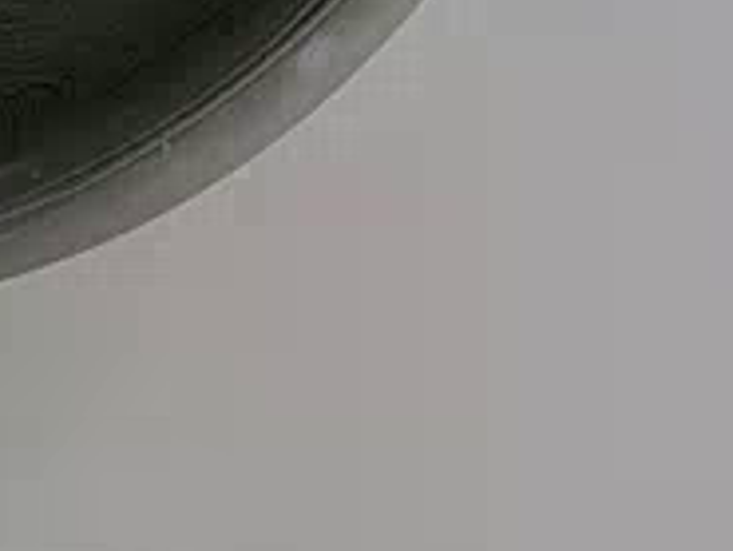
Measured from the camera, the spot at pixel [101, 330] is 36.9 cm away.
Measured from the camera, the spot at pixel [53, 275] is 36.4 cm away.
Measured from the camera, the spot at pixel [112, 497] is 37.3 cm away.
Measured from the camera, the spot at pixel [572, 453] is 41.9 cm away.
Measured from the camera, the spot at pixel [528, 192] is 40.8 cm away.
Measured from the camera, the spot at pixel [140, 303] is 37.2 cm away.
